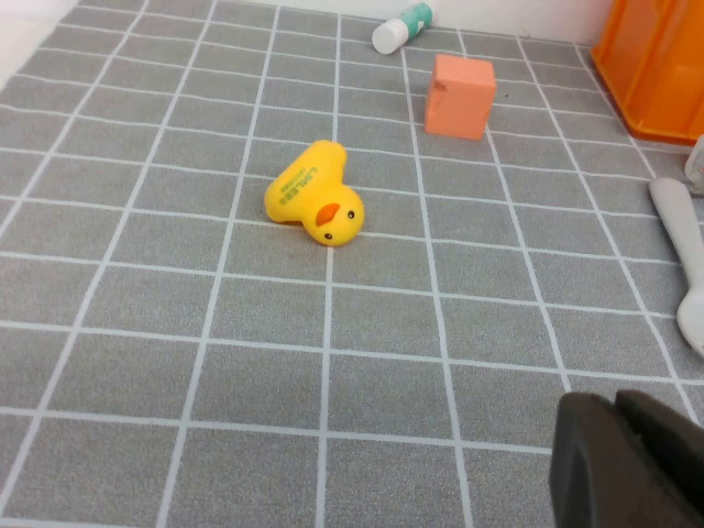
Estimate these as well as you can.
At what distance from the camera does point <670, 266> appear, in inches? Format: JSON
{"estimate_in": 13.4}
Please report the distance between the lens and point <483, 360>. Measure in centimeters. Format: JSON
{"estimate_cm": 27.8}
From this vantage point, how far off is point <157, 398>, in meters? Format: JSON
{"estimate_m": 0.246}
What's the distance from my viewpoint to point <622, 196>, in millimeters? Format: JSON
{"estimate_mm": 386}
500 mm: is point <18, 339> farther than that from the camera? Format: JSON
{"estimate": false}
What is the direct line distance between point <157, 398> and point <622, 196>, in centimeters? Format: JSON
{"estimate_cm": 28.2}
